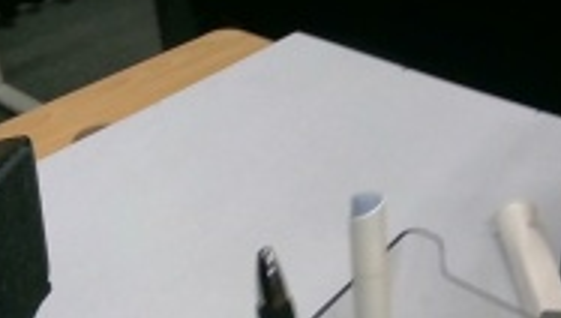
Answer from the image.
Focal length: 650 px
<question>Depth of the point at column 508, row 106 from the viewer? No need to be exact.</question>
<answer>approx. 0.56 metres</answer>
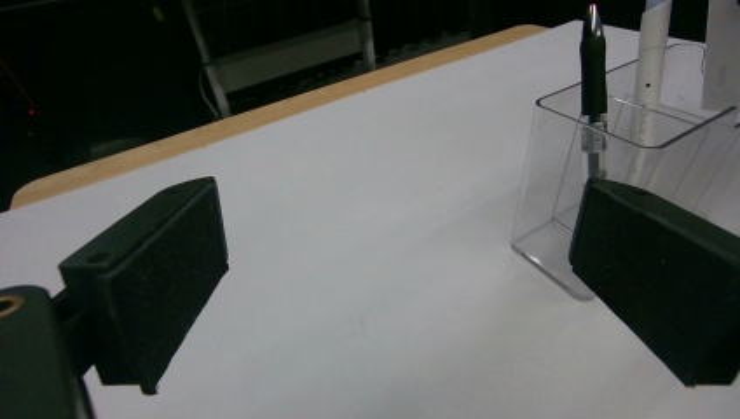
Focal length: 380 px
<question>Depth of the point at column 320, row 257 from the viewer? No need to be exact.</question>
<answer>approx. 0.27 metres</answer>
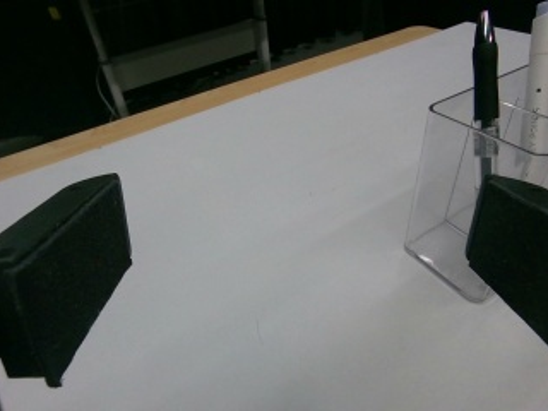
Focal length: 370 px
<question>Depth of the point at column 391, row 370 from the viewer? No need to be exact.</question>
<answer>approx. 0.19 metres</answer>
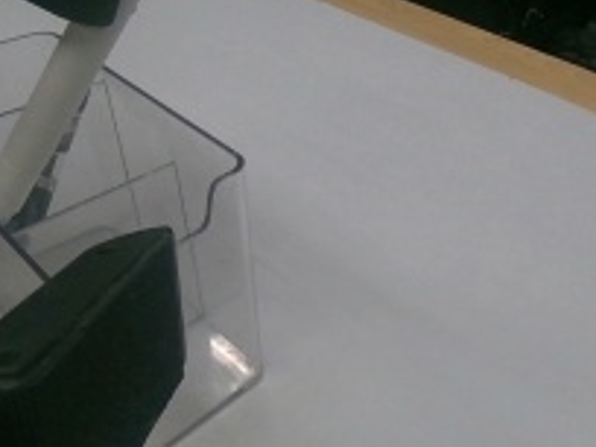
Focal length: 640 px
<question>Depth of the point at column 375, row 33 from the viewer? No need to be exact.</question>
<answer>approx. 0.51 metres</answer>
